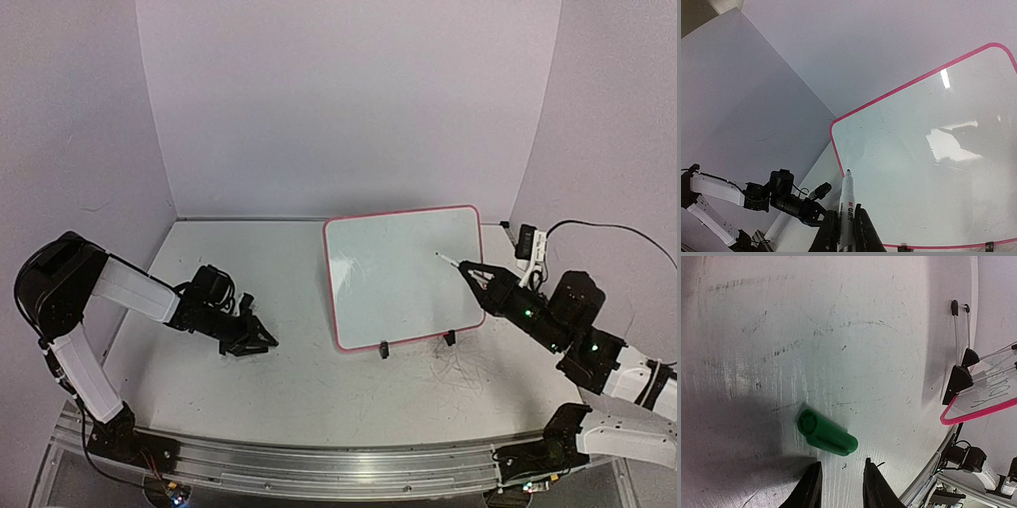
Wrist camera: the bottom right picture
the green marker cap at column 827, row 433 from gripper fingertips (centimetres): 3
